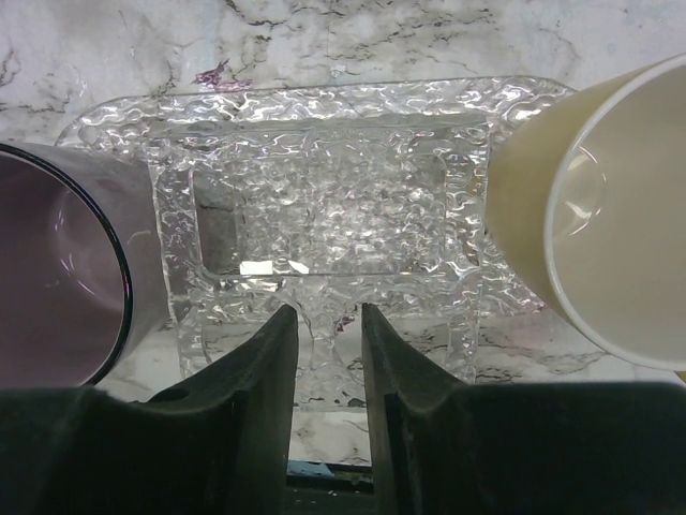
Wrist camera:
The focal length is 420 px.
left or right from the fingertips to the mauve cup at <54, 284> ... Left.
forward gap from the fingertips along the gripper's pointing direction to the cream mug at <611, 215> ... 7 cm.
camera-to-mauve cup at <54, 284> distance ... 20 cm.
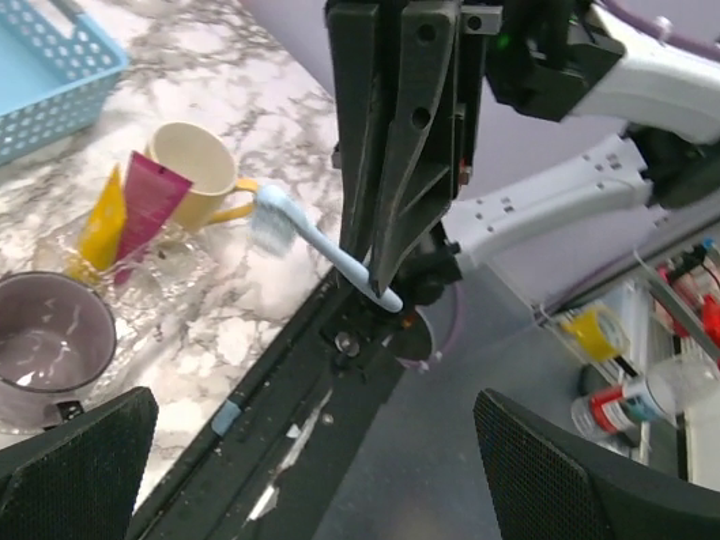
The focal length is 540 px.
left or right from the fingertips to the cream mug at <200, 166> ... Left.
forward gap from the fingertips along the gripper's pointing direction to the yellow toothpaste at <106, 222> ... 21 cm.
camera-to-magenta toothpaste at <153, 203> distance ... 40 cm.
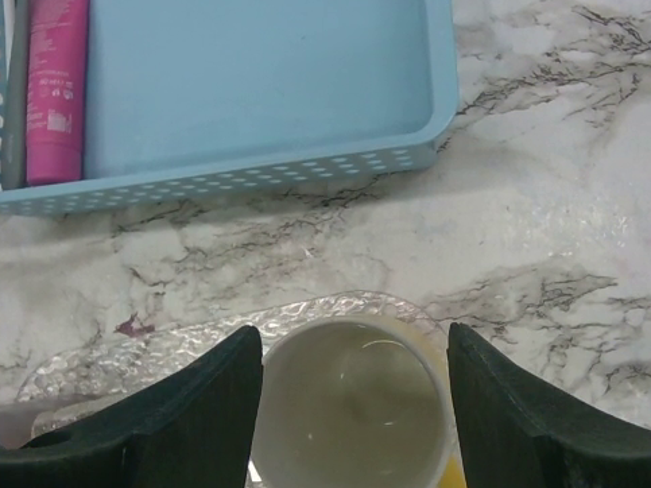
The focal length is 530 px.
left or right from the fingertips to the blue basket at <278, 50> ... Left.
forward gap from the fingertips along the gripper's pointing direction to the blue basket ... 23 cm.
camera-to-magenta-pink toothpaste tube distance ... 32 cm.
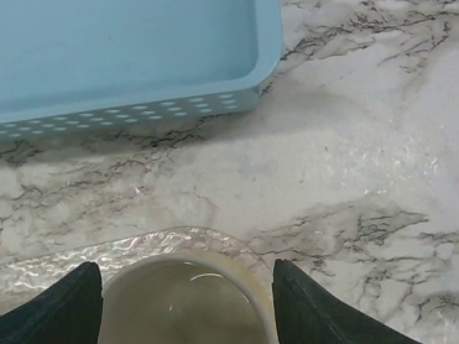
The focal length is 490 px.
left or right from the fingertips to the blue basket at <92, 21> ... Left.
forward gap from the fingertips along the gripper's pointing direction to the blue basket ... 21 cm.
